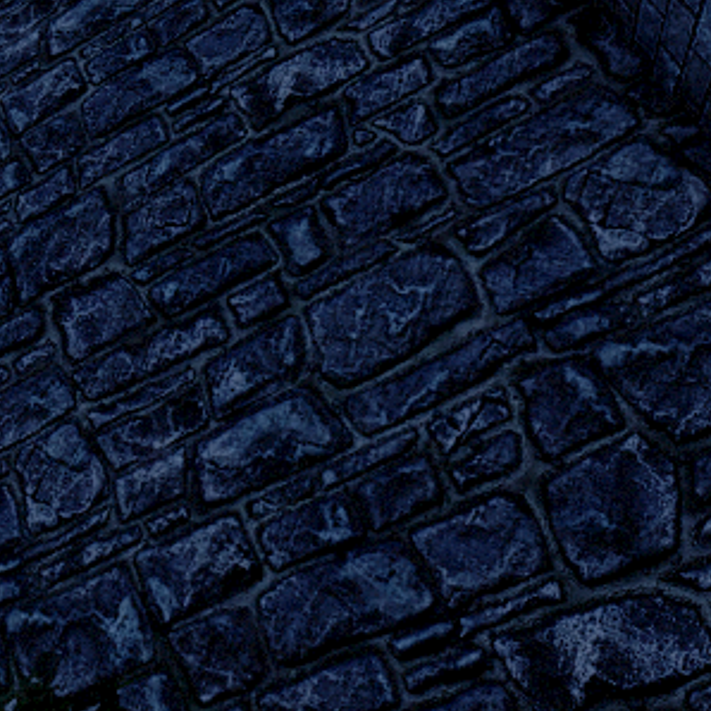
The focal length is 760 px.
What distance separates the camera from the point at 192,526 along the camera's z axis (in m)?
4.12

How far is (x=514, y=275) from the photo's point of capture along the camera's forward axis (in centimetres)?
414

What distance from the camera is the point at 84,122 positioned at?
16.4 ft

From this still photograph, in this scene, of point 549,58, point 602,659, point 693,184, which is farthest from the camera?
point 549,58

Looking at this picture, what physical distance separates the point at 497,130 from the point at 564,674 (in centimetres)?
271

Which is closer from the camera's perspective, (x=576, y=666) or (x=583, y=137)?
(x=576, y=666)

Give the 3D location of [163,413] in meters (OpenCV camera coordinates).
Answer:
(-1.13, 0.33, 4.32)

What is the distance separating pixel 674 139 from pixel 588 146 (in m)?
0.39

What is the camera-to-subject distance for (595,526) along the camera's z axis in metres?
3.78

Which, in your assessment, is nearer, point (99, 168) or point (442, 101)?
point (442, 101)

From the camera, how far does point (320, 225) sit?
14.5 ft

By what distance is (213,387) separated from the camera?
14.1ft

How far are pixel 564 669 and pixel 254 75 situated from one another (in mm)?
3691

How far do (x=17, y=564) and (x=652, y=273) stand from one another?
374 centimetres

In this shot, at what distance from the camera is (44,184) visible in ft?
16.2

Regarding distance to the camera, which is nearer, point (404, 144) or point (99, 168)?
point (404, 144)

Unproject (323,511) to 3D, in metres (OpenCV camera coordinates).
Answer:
(-0.20, 0.79, 4.02)

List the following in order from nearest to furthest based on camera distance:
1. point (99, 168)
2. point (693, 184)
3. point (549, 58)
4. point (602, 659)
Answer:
point (602, 659)
point (693, 184)
point (549, 58)
point (99, 168)

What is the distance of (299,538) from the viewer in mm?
4006

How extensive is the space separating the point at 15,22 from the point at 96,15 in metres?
0.76

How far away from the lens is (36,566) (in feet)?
13.9

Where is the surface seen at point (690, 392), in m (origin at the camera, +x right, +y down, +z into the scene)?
(1.46, 0.15, 3.85)

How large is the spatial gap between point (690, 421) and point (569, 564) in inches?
33.2
